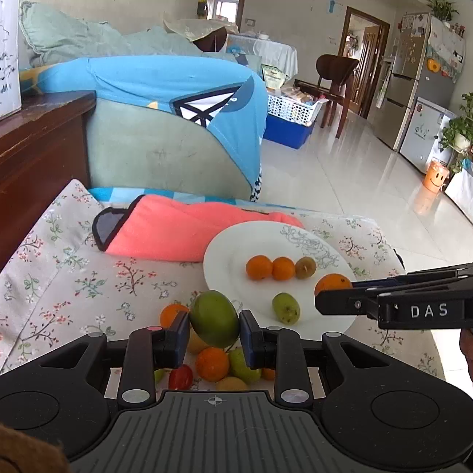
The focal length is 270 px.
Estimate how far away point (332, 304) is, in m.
0.18
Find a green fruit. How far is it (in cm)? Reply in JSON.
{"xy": [214, 321], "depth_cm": 14.3}
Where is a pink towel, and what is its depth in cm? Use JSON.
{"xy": [162, 229], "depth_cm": 34.8}
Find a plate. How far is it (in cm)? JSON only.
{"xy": [226, 257], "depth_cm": 34.5}
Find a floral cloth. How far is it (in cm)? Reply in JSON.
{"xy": [59, 289], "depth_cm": 28.6}
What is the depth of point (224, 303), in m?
0.15
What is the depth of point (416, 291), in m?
0.12
